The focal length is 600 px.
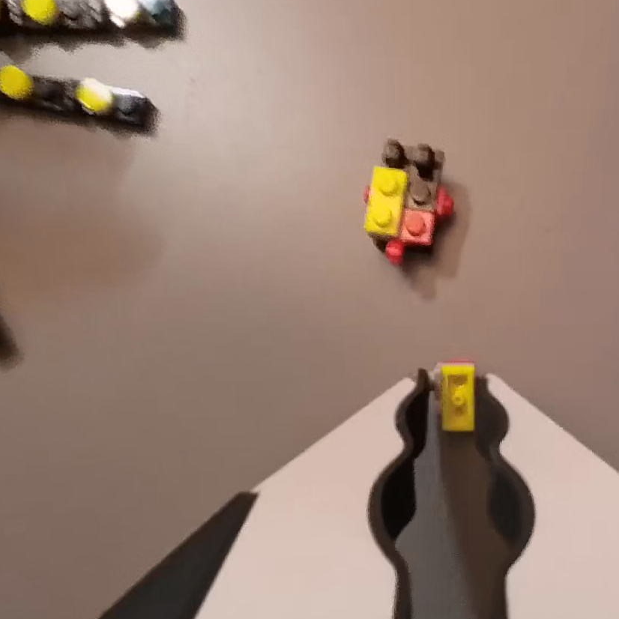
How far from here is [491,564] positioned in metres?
0.143

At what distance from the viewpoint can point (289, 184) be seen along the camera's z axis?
18.4cm

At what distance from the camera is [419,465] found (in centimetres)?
15.5

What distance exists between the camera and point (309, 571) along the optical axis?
7.8 centimetres

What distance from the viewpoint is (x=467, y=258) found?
163 millimetres

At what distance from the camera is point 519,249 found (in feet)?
0.521

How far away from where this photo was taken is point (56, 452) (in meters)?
0.189
